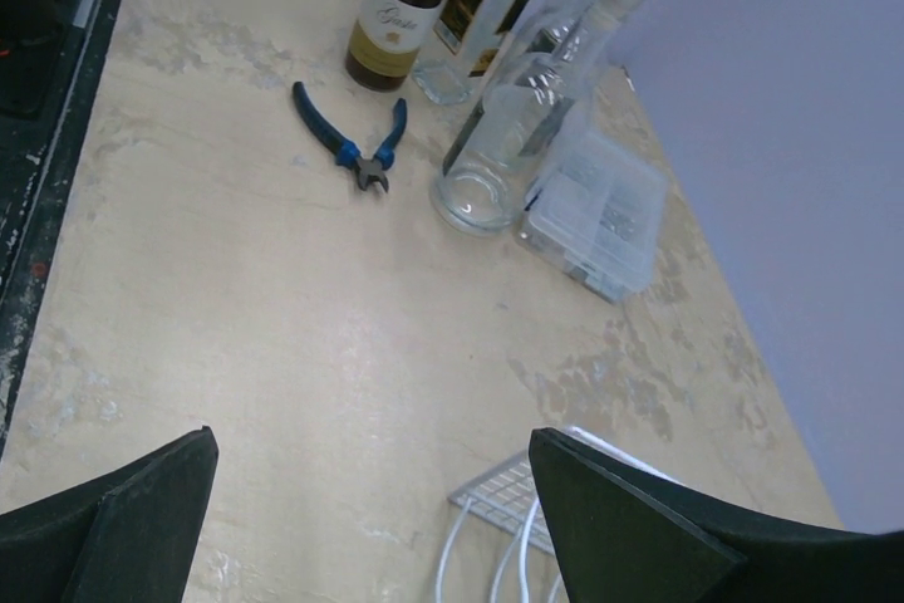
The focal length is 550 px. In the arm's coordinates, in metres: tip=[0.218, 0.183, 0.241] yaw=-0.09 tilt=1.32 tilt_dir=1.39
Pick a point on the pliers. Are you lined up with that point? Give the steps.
Pliers: pixel (369, 168)
Spot straight below the gripper: (244, 562)
Offset right in the image ≈ 0.072 m
Offset up in the image ≈ 0.341 m
Image right, in the arm's axes = (cos(yaw), sin(yaw)) = (cos(-0.09), sin(-0.09)) = (0.996, -0.090)
Image up, in the arm's axes = (-sin(yaw), cos(yaw)) = (0.090, 0.996)
Move = offset right · image right + offset up · image up = 0.072 · (0.996, -0.090) + 0.341 · (0.090, 0.996) = (0.102, 0.333) m
Goal = tip + move = (0.218, 0.183) + (0.102, 0.333) = (0.320, 0.516) m
Distance to move = √(0.102² + 0.333²) = 0.348 m
Lined up (within 0.02 m)? 0.348 ≥ 0.02, so no
